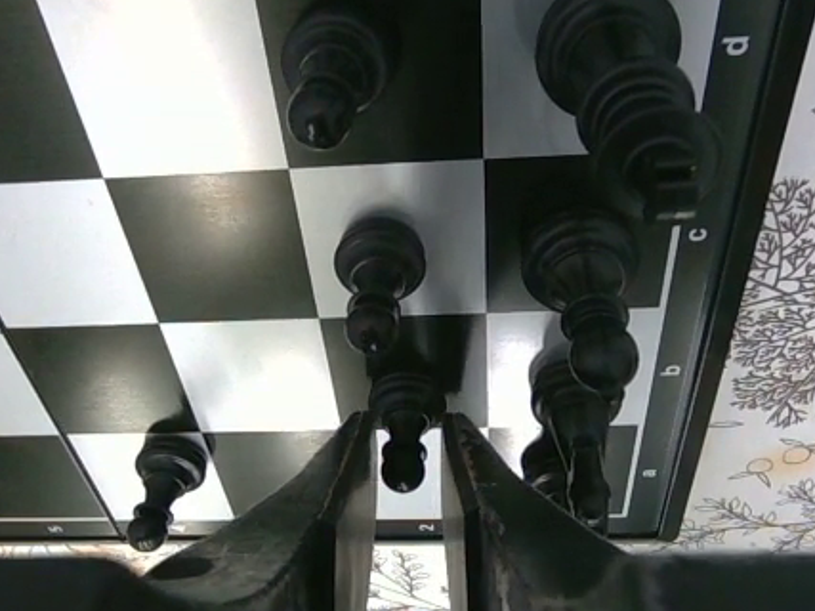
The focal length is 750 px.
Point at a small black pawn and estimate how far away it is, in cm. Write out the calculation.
Location: (172, 463)
Opposite edges: (132, 544), (185, 438)
Span in the image = sqrt((185 - 132)**2 + (544 - 438)**2) = 119 px
True span ~ 2.5 cm
Depth = focal length * true span / span in the image = 750 * 2.5 / 119 = 15.8 cm
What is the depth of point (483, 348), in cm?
14.6
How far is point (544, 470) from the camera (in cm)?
16.2
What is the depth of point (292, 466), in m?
0.17
